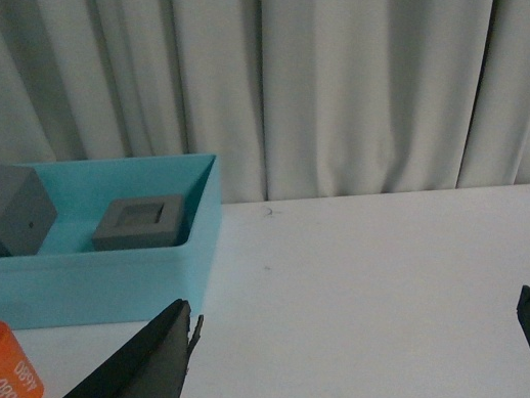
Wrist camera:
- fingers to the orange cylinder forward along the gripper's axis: 6 inches
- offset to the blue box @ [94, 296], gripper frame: 9 inches to the left; 9 inches down; 10 inches forward
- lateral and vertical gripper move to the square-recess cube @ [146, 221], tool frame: 8 inches to the left; 7 inches down
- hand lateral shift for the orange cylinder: 10 inches to the left
